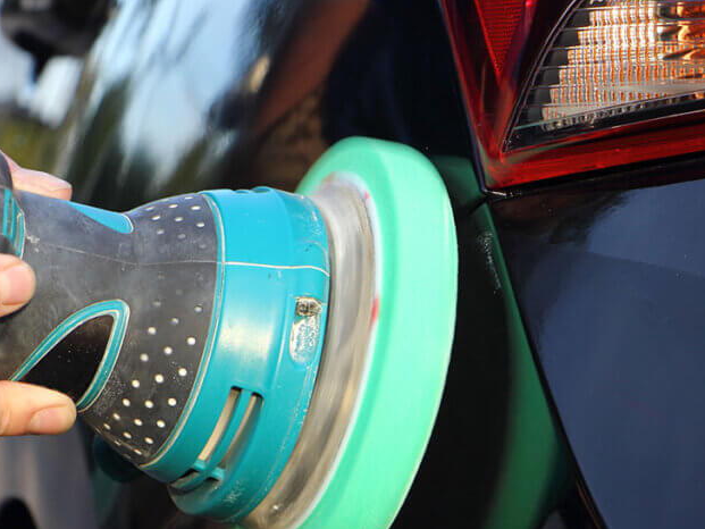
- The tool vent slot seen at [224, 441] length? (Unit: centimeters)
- 3.7 cm.
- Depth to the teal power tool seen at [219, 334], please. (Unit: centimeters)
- 51.4 cm.
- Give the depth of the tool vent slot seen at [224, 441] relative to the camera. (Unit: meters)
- 0.527 m.
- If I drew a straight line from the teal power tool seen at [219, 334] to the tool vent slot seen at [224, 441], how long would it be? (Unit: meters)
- 0.036 m.
